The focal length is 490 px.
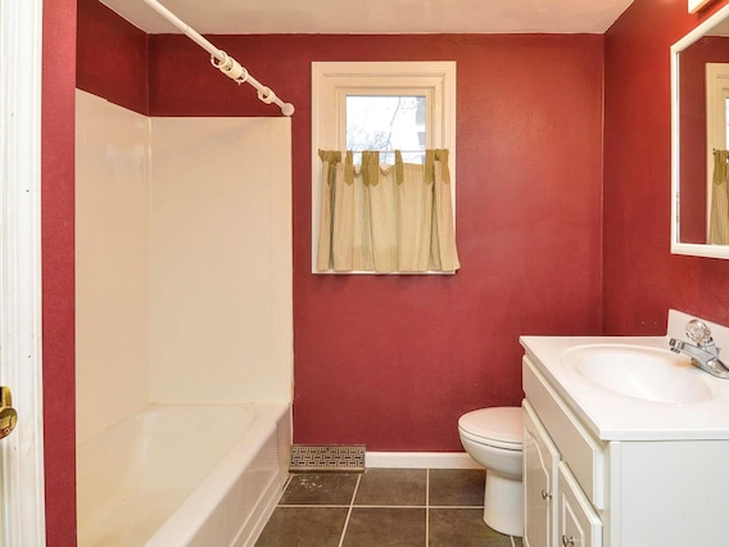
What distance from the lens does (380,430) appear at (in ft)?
8.46

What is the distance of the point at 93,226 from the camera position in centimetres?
204

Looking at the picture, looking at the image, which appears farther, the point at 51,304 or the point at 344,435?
the point at 344,435

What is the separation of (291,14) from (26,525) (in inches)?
86.3

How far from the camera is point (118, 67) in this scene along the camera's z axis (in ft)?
7.39

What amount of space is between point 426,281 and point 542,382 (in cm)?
107

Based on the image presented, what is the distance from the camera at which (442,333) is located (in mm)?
2540

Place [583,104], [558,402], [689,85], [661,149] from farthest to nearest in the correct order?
1. [583,104]
2. [661,149]
3. [689,85]
4. [558,402]

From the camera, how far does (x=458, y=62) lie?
246 centimetres

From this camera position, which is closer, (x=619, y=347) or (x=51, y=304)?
(x=51, y=304)

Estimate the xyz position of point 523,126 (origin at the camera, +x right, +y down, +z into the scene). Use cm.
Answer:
(79, -74, 247)

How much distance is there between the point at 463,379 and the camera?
2546 mm

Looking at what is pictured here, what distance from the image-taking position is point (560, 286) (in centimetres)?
251

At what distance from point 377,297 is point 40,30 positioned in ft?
6.21

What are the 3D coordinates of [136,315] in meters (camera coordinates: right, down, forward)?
(-1.13, 0.21, 2.41)

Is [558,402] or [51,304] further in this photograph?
[558,402]

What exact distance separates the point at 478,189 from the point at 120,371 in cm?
194

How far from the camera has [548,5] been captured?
2.18m

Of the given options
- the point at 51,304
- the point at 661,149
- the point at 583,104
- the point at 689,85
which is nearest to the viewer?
the point at 51,304

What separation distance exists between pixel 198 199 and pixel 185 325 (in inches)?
25.8

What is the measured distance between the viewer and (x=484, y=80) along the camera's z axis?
2.47m

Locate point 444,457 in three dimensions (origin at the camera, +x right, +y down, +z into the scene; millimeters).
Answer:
(415, 954, 2554)

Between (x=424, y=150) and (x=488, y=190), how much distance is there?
382 millimetres
